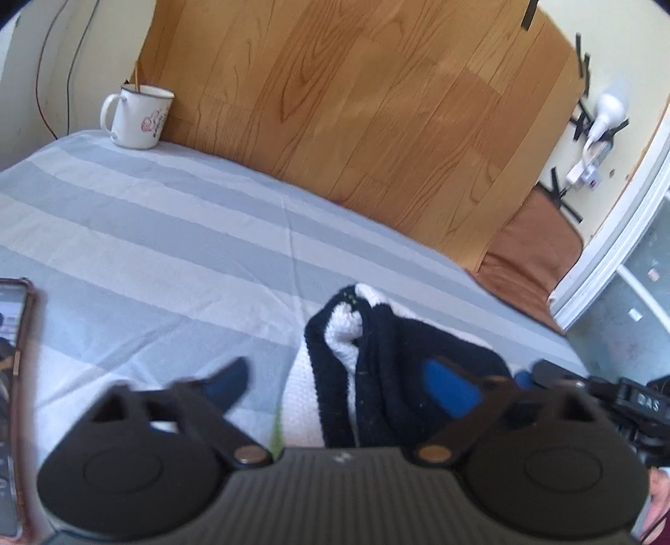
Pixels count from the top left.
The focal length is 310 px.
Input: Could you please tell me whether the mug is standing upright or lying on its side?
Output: The mug is standing upright.
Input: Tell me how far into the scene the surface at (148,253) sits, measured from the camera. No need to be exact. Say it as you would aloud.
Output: two hundred twenty-four millimetres
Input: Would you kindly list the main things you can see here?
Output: Mug, striped cloth, dark and white fabric, phone, wood-grain panel, white light bulb, black gripper
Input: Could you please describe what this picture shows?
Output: A black gripper is in front of a bundle of dark and white fabric on a table with a grey and white striped cover, with a white mug, a phone and a wood-grain panel also in view.
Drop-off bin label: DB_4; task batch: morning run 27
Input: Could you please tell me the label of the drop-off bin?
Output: DB_4
